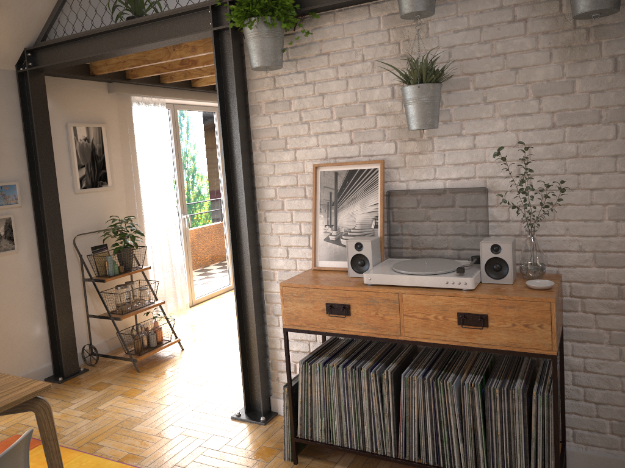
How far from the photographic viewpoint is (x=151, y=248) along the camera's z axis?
511cm

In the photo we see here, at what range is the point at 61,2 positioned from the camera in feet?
12.4

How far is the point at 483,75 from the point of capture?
101 inches

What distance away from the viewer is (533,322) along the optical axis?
7.09ft

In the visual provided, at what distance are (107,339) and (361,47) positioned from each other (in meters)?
3.44

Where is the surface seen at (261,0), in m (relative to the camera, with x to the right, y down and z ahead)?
(-0.26, -1.06, 2.73)

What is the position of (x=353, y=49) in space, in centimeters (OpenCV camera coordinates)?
(21, -85, 286)

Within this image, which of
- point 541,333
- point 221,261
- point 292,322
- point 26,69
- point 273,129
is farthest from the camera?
point 221,261

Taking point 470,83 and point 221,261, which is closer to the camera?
point 470,83

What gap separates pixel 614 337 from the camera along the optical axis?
8.02ft

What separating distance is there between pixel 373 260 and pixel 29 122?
2956 mm

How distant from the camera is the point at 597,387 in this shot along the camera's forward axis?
8.21 feet

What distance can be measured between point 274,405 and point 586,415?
1744mm

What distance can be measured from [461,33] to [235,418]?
2.55 metres

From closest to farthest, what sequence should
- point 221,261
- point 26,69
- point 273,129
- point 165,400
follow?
point 273,129
point 165,400
point 26,69
point 221,261

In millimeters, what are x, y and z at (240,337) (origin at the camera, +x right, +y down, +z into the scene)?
(-445, 778, 3328)

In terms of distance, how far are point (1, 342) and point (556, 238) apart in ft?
12.3

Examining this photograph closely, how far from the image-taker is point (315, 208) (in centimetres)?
298

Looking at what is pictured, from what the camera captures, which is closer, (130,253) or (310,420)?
(310,420)

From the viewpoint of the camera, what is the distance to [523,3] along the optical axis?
8.05 feet

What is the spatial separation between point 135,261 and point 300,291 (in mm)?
2623

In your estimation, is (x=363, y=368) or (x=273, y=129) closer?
(x=363, y=368)

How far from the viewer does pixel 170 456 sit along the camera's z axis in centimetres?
297
